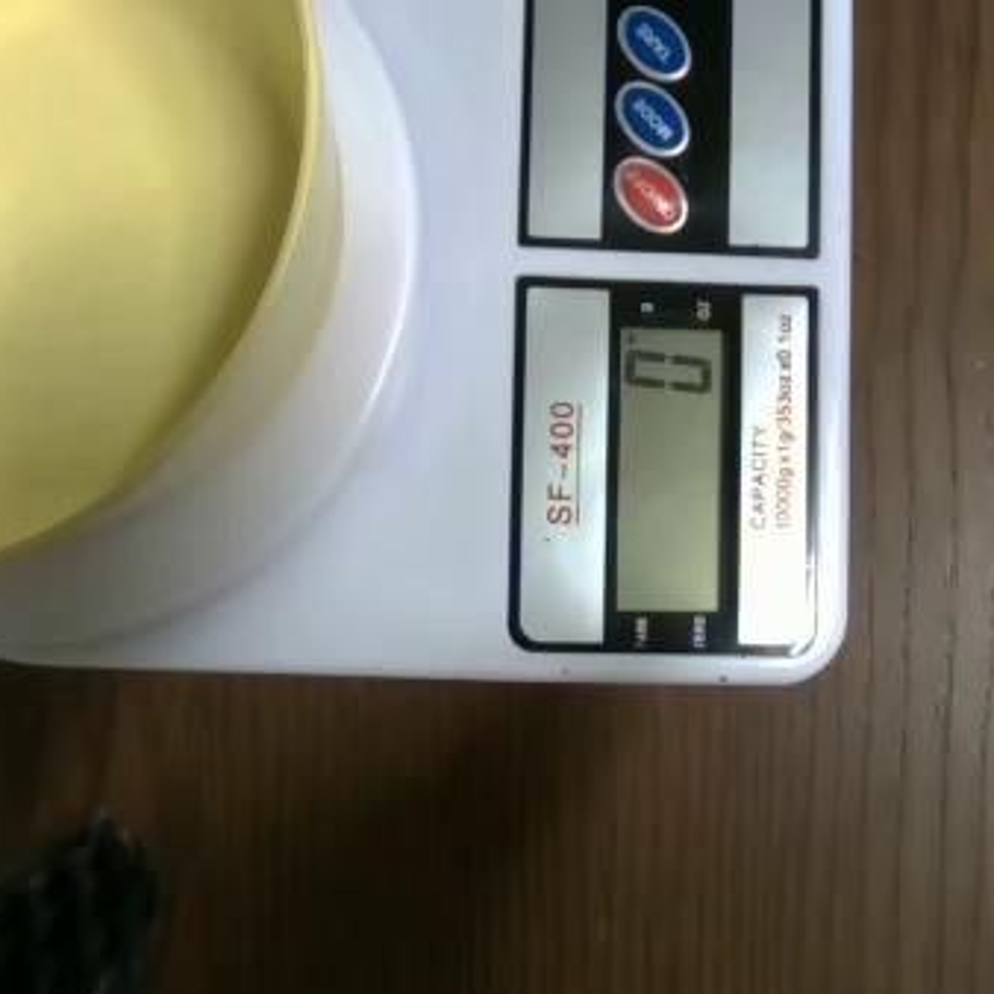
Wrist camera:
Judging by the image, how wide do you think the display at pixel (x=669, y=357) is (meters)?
roughly 0.018 meters

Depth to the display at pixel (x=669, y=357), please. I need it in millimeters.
Roughly 176 millimeters from the viewpoint.

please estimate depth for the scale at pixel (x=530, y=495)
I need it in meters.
About 0.174 meters.

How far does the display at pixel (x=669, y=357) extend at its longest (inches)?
That's around 2.0 inches.

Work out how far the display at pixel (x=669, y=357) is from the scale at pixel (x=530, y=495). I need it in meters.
0.036 meters or so.

